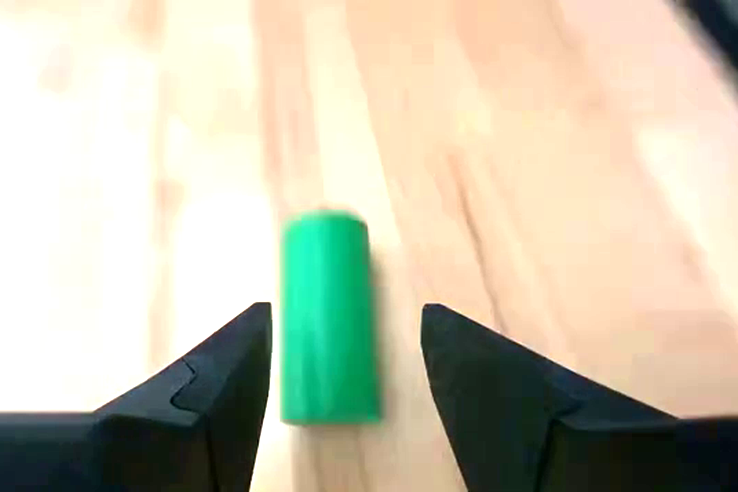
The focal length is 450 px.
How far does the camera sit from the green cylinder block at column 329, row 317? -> 13 centimeters
